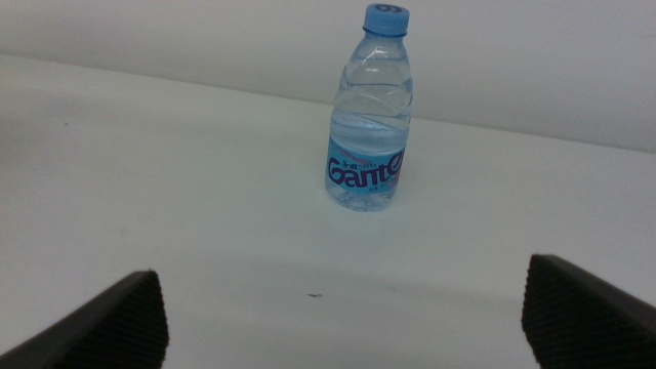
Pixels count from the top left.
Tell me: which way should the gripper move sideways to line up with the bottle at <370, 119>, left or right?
Right.

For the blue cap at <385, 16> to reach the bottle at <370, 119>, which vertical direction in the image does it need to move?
Down.

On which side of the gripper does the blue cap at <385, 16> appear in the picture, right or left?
Right.

